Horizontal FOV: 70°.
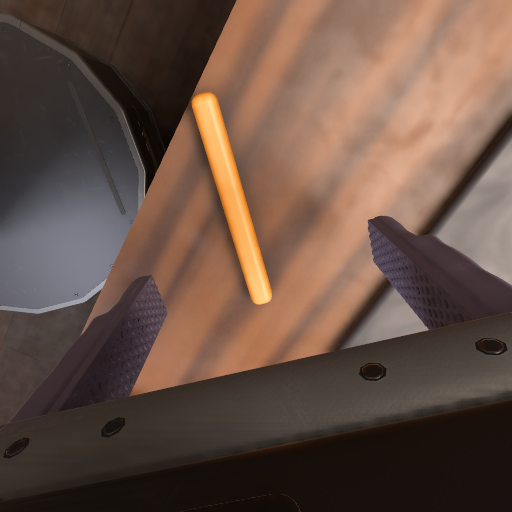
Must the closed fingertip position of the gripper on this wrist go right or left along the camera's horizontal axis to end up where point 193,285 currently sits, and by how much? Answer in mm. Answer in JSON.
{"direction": "left", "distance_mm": 45}

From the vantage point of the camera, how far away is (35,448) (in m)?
0.071

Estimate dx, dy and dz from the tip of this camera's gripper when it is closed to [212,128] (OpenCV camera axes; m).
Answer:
(-0.027, -0.075, 0.009)

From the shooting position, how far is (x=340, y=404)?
60 millimetres

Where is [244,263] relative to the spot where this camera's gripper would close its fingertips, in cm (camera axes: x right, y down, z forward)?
(-1.0, -0.2, 3.7)

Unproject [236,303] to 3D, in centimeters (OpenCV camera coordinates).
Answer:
(-1.3, 3.2, 24.8)

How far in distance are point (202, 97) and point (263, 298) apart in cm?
12.2

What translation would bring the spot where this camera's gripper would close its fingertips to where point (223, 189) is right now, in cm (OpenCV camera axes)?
(-2.2, -4.4, 2.1)

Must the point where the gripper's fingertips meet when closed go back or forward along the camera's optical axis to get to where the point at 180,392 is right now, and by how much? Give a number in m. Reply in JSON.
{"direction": "back", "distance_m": 0.111}

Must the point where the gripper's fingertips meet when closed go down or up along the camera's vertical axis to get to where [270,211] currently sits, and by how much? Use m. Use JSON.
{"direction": "up", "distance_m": 0.034}

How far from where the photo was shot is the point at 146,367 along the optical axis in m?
0.267

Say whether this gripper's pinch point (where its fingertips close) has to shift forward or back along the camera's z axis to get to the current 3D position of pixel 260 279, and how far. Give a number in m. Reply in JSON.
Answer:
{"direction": "forward", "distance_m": 0.041}

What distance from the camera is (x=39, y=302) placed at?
2.625 feet

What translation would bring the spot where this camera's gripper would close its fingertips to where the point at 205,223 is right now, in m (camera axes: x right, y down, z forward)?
(-0.035, -0.027, 0.042)

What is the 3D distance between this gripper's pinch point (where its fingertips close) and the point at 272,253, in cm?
5.0

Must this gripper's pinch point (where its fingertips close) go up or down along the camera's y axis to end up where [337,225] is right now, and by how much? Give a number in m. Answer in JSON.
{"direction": "up", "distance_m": 0.026}

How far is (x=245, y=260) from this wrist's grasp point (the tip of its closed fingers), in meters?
0.038

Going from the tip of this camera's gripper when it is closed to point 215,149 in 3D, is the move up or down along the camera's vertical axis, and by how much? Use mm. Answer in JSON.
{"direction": "up", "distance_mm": 65}
